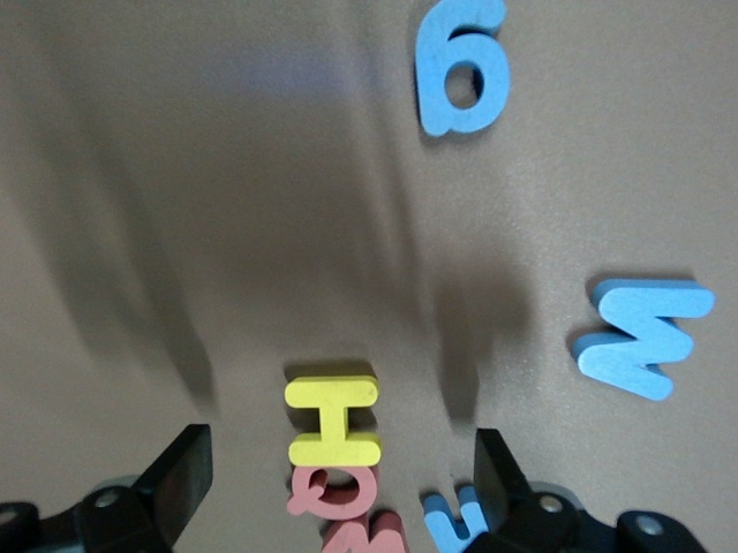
wrist view, how much up or down to line the jaws with the blue letter near x=637, y=305? Reply in plain English. Answer: 0.058 m up relative to the gripper axis.
The blue letter near x=637, y=305, relative to the gripper: left side or right side? Reply in plain English. Answer: I'd say right.
